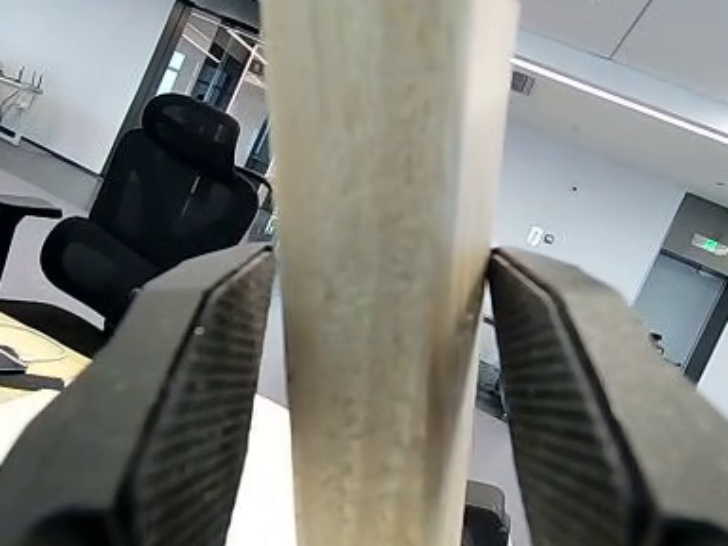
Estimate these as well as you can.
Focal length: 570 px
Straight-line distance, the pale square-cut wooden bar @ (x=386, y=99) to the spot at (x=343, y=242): 0.8 inches.
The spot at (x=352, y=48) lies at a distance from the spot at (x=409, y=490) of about 2.7 inches.
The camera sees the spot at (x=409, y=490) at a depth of 3.7 inches.
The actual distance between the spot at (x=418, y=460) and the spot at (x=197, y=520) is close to 1.4 inches.
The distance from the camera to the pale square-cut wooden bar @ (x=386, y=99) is 2.9 inches.
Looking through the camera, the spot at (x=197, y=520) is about 2.6 inches away.
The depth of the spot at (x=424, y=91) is 2.8 inches.
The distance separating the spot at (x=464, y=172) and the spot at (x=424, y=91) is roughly 0.5 inches.
